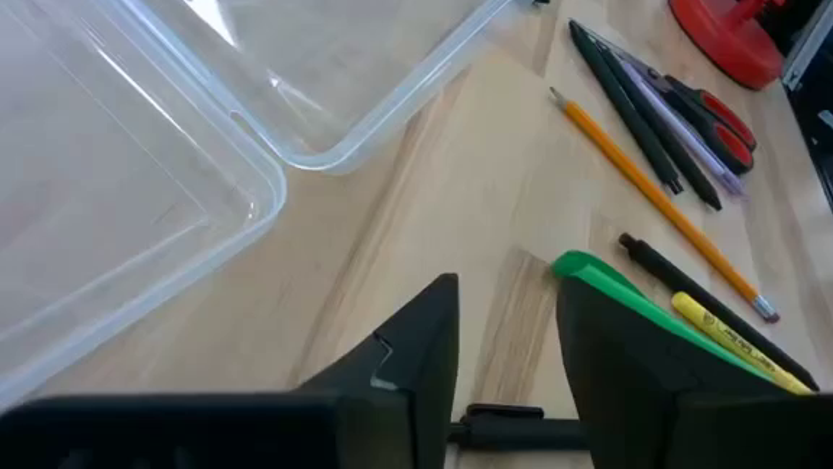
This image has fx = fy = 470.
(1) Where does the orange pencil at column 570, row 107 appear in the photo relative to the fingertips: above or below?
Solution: Above
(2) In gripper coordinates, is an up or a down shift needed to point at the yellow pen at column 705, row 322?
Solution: Down
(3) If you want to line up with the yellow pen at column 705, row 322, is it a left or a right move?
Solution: Right
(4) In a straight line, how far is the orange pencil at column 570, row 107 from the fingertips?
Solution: 0.200 meters
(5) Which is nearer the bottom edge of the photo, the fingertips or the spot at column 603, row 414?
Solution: The spot at column 603, row 414
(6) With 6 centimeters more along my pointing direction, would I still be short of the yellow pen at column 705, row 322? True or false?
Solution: True
